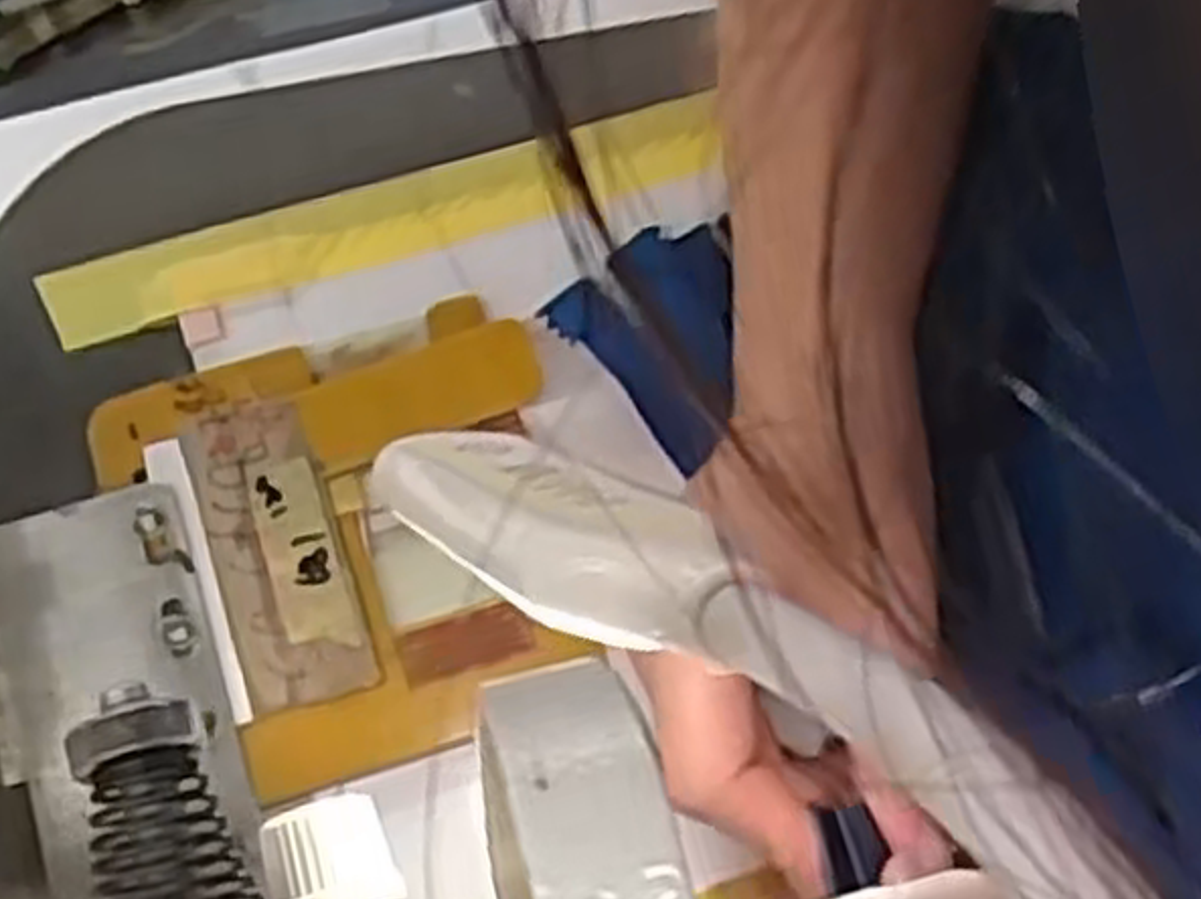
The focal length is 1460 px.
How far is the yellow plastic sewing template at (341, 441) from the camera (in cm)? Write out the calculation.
Endpoints: (97, 477), (537, 353)
Real size ≈ 11.5 cm
Size in the image = √((537 − 97)² + (477 − 353)²) = 457 px
Depth = focal length × real size ÷ size in the image = 1460 × 11.5 ÷ 457 = 36.7 cm
